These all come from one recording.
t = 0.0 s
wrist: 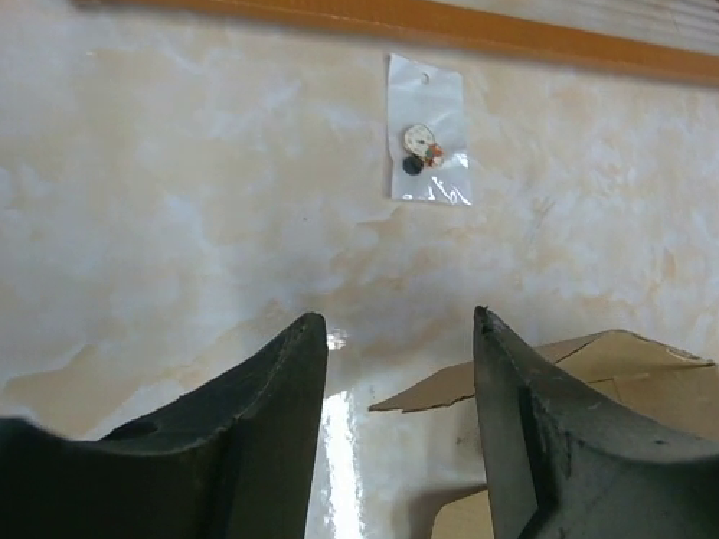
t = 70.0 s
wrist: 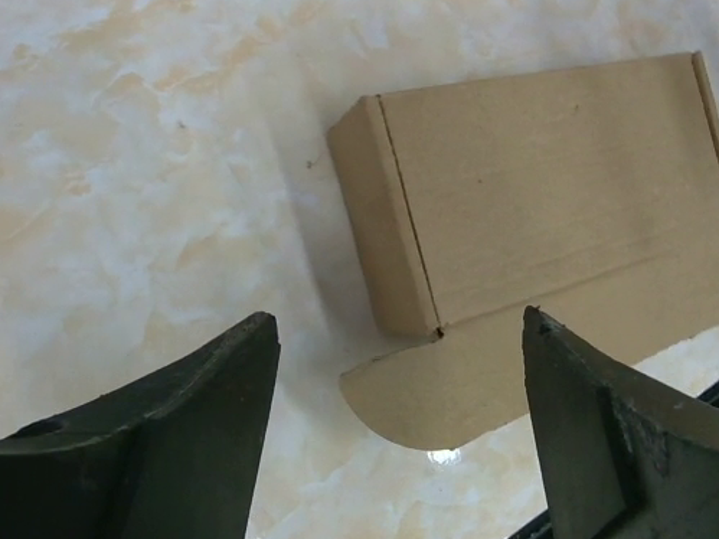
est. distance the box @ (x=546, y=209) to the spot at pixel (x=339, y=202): 8.9 centimetres
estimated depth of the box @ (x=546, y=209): 22.5 centimetres
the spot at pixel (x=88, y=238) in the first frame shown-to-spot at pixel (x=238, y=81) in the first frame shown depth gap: 3.4 centimetres
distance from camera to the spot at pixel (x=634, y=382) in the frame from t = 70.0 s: 9.3 centimetres
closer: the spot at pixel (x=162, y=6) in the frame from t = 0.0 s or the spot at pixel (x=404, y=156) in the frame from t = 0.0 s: the spot at pixel (x=162, y=6) in the frame from t = 0.0 s
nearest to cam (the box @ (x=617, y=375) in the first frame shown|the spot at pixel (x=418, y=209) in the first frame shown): the box @ (x=617, y=375) in the first frame shown
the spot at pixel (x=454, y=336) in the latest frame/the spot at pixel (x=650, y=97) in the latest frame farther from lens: the spot at pixel (x=650, y=97) in the latest frame
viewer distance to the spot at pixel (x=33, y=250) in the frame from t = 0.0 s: 20.9 centimetres
